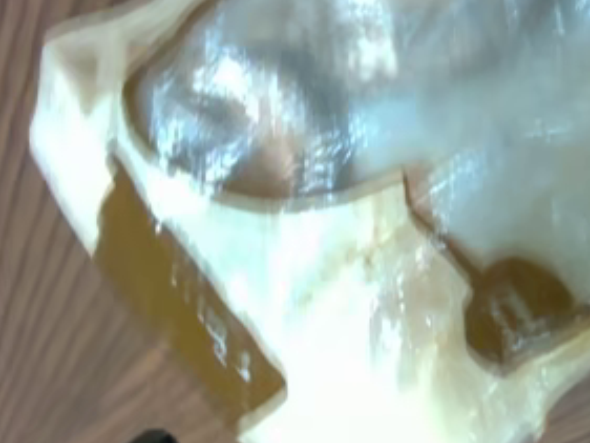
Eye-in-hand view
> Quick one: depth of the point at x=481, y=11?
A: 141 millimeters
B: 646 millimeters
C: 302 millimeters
A
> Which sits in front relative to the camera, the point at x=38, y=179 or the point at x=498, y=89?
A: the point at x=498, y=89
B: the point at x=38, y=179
A
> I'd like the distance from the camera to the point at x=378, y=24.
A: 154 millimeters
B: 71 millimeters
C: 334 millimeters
A
